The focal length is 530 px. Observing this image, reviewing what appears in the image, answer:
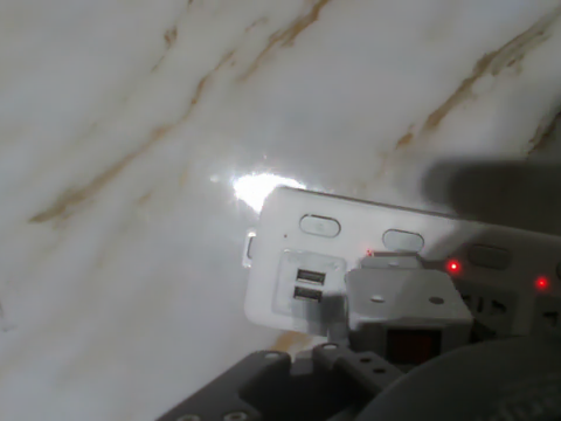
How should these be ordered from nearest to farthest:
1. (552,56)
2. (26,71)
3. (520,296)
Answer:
(520,296)
(552,56)
(26,71)

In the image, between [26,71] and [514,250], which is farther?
[26,71]

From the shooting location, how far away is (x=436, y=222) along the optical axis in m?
0.255

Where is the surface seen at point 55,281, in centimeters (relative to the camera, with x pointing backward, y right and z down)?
(-30.9, -12.7, 4.0)

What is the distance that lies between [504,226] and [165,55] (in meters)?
0.209

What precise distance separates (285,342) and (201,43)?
17.2 cm

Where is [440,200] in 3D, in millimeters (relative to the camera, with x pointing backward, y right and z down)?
(-284, 87, -5)

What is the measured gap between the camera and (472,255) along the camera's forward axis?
9.93 inches

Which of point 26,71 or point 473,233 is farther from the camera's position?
point 26,71

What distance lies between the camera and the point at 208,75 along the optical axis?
297 millimetres

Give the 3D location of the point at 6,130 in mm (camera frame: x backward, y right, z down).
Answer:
(-310, -155, -45)

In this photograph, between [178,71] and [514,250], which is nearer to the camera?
[514,250]

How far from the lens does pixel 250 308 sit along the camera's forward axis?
0.267 m

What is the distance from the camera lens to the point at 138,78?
0.988 ft

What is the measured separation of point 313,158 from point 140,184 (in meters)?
0.098

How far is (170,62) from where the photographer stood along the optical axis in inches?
11.78

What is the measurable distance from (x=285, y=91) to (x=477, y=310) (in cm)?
15.3

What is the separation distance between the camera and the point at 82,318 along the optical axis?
307 millimetres

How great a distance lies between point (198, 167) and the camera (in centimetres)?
29.8

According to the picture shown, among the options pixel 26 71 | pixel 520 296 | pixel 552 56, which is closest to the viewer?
pixel 520 296

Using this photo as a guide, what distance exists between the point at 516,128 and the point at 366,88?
83mm

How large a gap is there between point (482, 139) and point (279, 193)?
0.376ft

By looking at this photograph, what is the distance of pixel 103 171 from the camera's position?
0.304m
